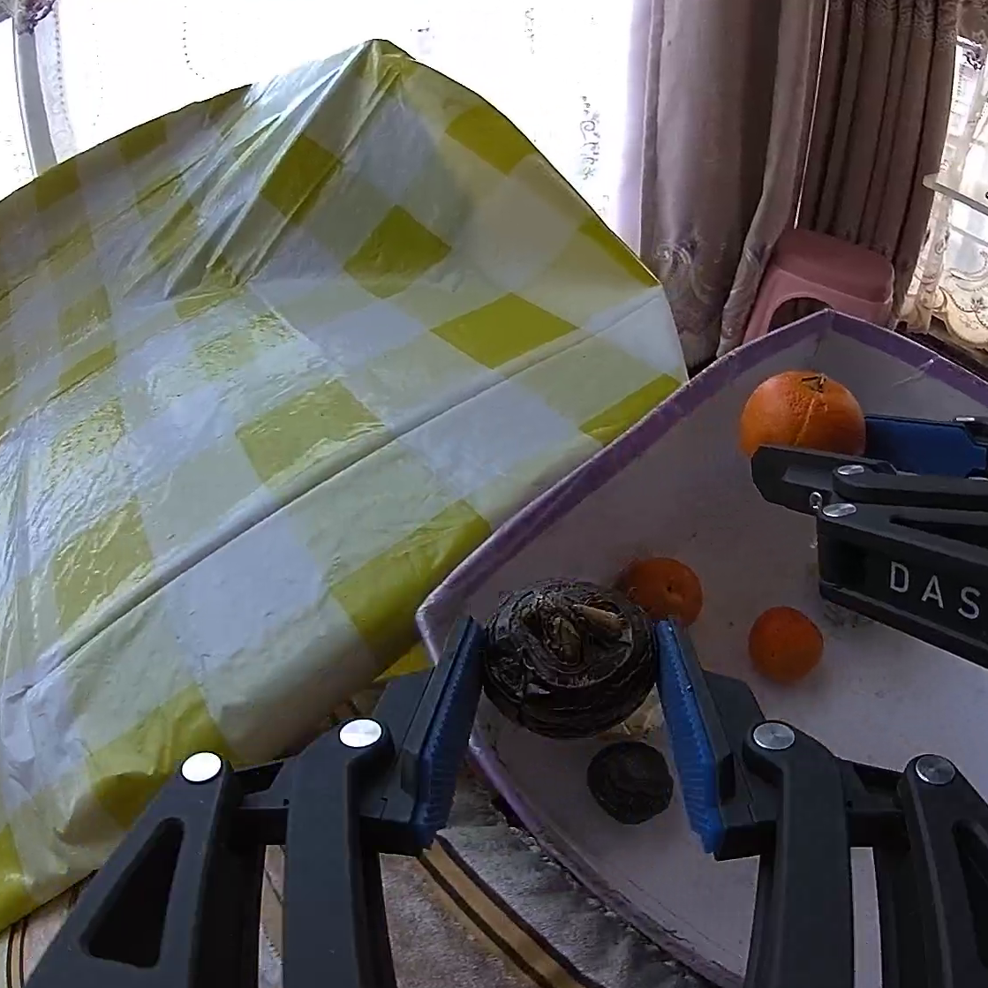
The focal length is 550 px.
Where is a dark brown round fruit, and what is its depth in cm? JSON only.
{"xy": [568, 659], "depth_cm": 11.2}
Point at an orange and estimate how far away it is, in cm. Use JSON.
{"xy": [802, 412], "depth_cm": 15.8}
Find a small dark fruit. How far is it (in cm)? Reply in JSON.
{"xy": [629, 783], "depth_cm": 20.0}
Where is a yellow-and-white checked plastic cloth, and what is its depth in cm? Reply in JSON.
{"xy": [217, 408], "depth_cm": 22.9}
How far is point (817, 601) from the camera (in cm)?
28.7
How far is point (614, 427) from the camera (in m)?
0.219
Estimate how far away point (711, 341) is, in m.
1.199
